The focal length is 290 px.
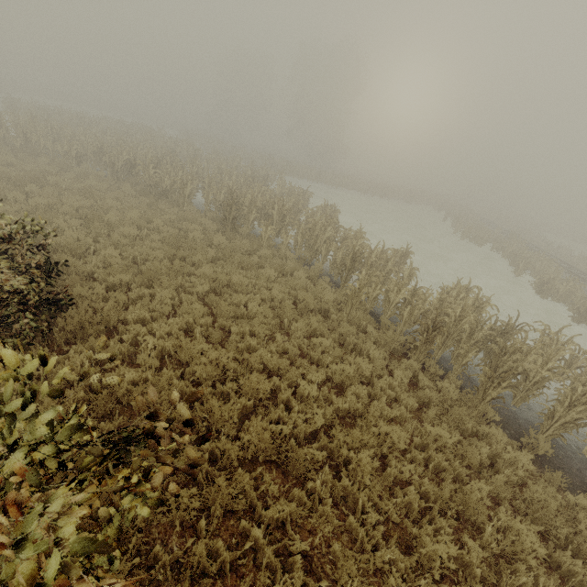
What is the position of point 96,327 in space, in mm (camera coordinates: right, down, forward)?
(-4292, 750, 6402)

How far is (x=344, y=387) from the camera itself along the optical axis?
22.8ft

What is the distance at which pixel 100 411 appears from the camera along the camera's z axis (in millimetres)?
4809

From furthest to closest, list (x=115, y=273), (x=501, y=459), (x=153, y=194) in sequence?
(x=153, y=194) → (x=115, y=273) → (x=501, y=459)

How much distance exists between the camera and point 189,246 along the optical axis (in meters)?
11.1

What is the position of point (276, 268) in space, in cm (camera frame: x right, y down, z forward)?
(-62, -92, 1073)

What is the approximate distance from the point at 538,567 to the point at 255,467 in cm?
421

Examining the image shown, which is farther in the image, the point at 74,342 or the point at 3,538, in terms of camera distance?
the point at 74,342

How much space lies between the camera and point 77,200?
12750 millimetres

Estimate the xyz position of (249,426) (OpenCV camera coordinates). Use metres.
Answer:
(-0.80, 2.40, 5.27)

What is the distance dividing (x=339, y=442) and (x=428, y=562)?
1.91 metres

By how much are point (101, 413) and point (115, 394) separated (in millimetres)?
327

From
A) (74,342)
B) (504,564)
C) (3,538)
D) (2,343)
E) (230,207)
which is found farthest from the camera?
(230,207)

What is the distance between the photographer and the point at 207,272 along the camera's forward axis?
9305mm

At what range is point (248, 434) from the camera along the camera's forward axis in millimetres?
4820

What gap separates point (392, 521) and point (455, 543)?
101 cm

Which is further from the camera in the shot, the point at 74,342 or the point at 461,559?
the point at 74,342

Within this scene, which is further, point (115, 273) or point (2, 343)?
point (115, 273)

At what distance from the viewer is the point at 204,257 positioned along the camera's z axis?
34.0 ft
